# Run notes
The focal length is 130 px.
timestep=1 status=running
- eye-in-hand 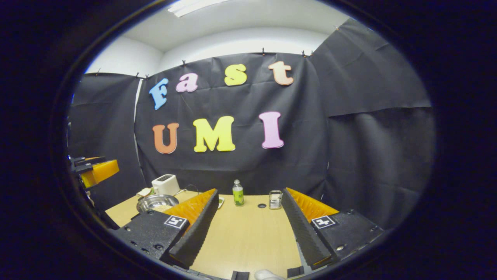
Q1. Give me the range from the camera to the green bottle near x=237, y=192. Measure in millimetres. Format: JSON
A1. {"value_mm": 674}

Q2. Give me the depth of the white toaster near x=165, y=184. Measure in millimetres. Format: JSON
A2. {"value_mm": 700}

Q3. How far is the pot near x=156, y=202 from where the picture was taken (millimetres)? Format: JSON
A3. {"value_mm": 527}

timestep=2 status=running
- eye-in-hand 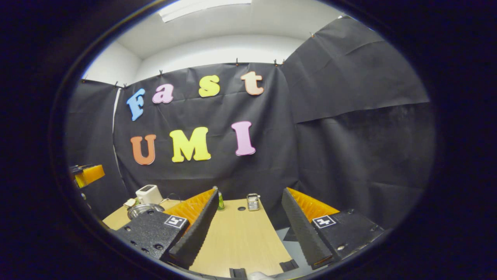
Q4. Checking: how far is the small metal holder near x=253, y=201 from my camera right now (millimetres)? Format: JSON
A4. {"value_mm": 702}

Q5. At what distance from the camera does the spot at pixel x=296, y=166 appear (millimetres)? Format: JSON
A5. {"value_mm": 1040}

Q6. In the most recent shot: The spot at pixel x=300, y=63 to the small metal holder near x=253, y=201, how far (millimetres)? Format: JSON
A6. {"value_mm": 1275}

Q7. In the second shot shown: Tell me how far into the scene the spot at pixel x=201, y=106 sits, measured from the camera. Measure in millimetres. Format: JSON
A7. {"value_mm": 1011}

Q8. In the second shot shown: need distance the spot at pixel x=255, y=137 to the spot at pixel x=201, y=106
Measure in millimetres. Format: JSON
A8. {"value_mm": 575}

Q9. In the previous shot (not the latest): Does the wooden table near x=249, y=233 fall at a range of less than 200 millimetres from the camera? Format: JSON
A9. {"value": false}

